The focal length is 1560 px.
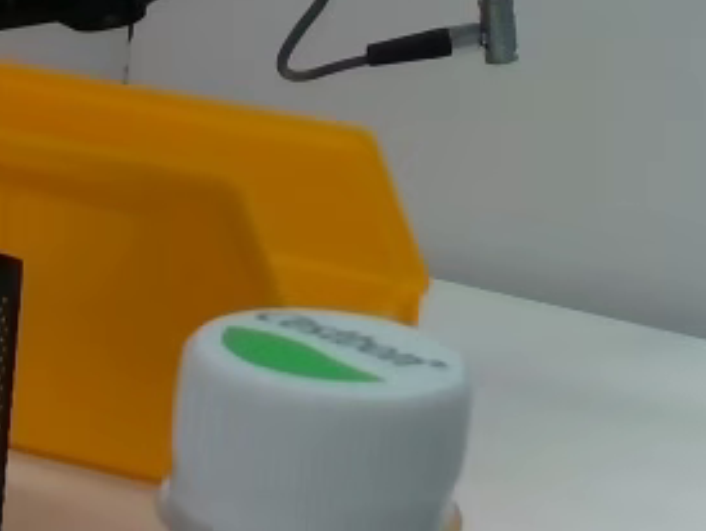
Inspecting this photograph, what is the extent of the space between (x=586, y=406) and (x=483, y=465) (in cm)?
10.1

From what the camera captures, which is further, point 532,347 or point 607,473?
point 532,347

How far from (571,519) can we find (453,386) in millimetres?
429

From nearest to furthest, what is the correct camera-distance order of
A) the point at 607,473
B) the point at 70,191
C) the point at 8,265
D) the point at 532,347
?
the point at 8,265
the point at 70,191
the point at 607,473
the point at 532,347

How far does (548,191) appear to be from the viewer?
900 millimetres

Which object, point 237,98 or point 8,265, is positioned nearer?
point 8,265

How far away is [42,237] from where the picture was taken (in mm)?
558

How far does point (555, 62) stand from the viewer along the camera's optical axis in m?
0.88

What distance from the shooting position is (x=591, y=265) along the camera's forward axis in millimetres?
901

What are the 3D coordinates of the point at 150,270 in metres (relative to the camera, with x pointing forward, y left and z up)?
(0.546, 0.069, -0.001)

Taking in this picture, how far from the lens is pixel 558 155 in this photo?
0.89 metres

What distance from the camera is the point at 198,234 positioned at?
0.54 m

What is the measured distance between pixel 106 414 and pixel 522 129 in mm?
397

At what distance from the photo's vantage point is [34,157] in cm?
54.8

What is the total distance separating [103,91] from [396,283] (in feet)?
0.50

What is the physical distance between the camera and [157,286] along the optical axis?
1.795 ft

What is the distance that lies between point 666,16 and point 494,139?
0.404ft

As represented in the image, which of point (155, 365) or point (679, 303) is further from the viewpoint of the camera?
point (679, 303)

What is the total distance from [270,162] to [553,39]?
0.919ft

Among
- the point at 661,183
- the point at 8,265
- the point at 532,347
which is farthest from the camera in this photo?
the point at 661,183

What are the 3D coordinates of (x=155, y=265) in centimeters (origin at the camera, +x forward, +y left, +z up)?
(54.5, 6.7, 0.0)

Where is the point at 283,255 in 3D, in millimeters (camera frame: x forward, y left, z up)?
(667, 29, 4)

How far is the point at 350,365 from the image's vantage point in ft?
0.56
